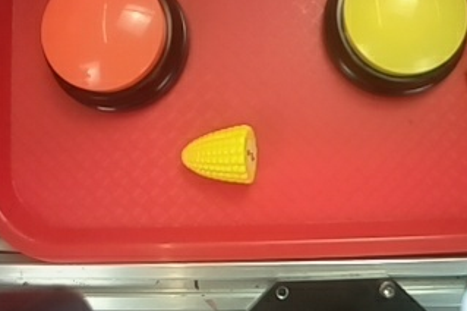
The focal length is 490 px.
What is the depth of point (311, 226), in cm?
30.1
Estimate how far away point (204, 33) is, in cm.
30.8
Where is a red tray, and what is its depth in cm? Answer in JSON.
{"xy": [9, 79], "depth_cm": 30.1}
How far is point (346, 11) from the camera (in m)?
0.281
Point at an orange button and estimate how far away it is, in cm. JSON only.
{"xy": [110, 33], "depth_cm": 26.6}
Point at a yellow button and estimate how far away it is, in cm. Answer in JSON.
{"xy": [401, 15], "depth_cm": 28.0}
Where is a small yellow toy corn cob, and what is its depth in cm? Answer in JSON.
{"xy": [220, 153], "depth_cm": 27.3}
